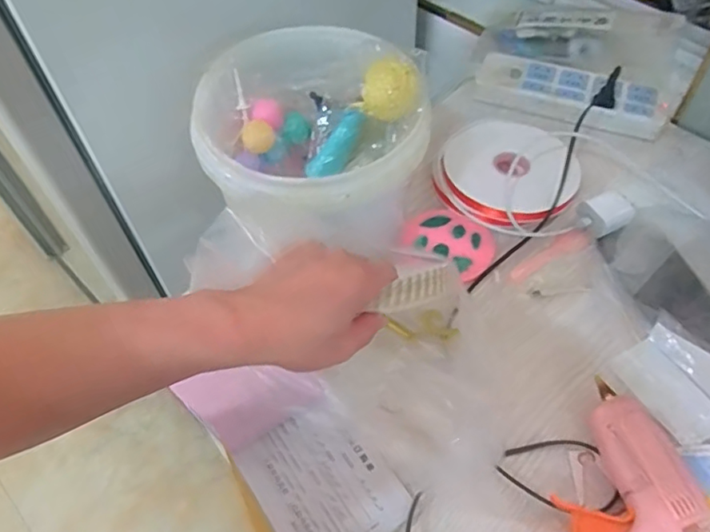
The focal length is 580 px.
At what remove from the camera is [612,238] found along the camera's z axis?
61.9 centimetres

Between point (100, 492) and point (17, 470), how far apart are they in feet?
0.734

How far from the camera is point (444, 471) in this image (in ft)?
1.607

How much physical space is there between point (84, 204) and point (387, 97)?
3.463ft

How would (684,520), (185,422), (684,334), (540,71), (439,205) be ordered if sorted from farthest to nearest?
(185,422) → (540,71) → (439,205) → (684,334) → (684,520)

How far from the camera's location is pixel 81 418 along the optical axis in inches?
14.68

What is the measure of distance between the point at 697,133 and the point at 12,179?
4.165 ft

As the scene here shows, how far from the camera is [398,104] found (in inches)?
18.74

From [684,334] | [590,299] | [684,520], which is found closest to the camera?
[684,520]

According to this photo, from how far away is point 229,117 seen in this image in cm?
54.8

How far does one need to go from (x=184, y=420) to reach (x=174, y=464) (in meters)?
0.117

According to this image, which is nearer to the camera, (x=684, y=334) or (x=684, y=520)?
(x=684, y=520)

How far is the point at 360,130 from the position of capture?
51.1cm

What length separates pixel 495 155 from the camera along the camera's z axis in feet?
2.140

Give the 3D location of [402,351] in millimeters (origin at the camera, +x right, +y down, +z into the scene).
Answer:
(44, 79, 538)

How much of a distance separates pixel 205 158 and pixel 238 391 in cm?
19.7

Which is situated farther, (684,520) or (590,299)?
(590,299)

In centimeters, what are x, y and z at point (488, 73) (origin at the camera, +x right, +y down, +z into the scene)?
(17.2, -24.7, 74.7)

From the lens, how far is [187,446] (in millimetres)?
1464

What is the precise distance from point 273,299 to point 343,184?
0.117m

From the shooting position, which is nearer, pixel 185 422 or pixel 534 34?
pixel 534 34

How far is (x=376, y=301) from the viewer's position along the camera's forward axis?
1.447 ft

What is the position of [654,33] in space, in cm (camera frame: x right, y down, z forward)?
(38.3, -29.7, 74.4)
